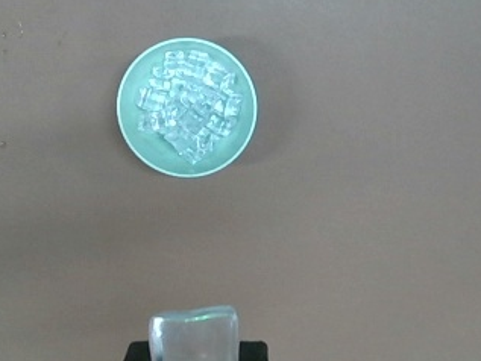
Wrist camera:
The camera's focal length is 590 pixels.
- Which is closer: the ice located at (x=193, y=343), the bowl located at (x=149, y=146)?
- the ice
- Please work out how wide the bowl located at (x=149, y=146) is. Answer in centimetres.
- 13.5cm
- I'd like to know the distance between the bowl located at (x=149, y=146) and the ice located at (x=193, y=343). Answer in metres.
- 0.434m
